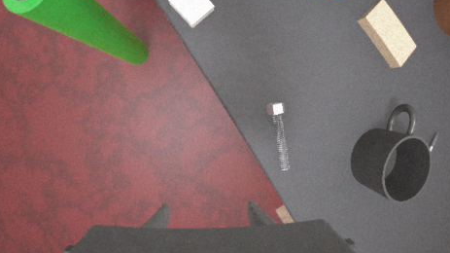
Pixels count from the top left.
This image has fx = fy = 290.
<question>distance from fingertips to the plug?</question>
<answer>It measures 390 millimetres.</answer>
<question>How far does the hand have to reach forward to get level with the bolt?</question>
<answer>Close to 165 millimetres.</answer>
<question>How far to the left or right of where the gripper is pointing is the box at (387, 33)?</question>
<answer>From here, 237 millimetres to the right.</answer>
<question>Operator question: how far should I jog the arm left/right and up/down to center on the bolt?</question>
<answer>You'd go 85 millimetres to the right and 23 millimetres up.</answer>
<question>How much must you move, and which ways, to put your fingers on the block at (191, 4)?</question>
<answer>To get to the block at (191, 4): 18 millimetres to the left, 172 millimetres up and 161 millimetres forward.</answer>
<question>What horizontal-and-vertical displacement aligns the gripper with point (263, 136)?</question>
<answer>I'd say 69 millimetres to the right and 16 millimetres up.</answer>
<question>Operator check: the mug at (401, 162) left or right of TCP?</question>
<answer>My answer: right.</answer>
